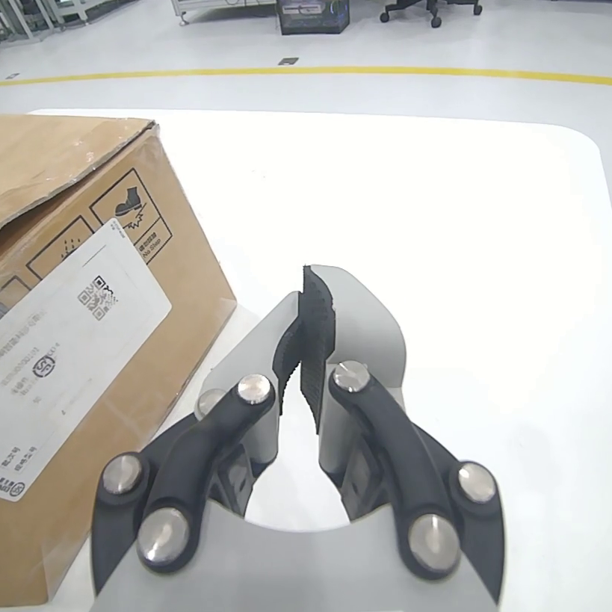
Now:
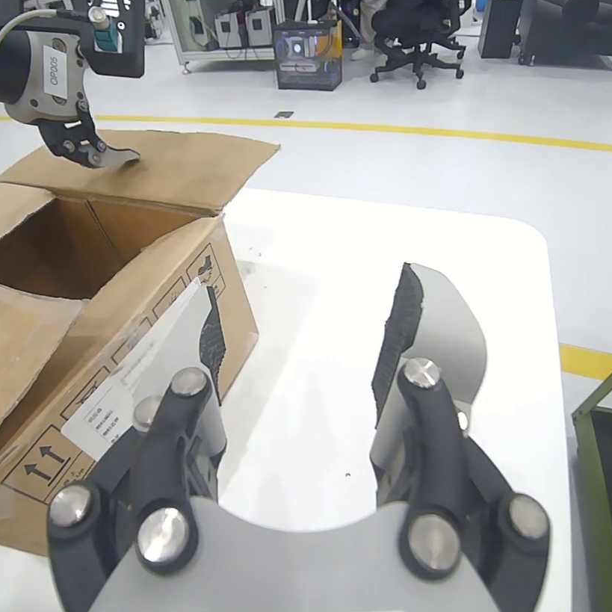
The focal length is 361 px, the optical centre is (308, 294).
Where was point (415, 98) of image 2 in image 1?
[429, 37]
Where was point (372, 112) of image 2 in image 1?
[383, 54]
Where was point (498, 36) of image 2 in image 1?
out of view
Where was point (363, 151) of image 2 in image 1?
[374, 95]
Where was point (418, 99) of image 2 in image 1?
[432, 38]
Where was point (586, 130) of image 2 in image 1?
out of view
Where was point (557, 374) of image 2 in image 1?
out of view
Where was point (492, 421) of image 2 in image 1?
[547, 340]
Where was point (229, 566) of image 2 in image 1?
on the gripper
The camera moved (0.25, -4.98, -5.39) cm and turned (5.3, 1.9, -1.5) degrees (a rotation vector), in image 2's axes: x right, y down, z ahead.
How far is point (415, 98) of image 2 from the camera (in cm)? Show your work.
Same point in image 1: (429, 37)
Lens distortion: too large to triangulate
Depth by eye ≈ 241.4 cm
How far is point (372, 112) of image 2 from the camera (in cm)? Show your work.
Same point in image 1: (383, 54)
Lens distortion: too large to triangulate
Depth by eye ≈ 231.8 cm
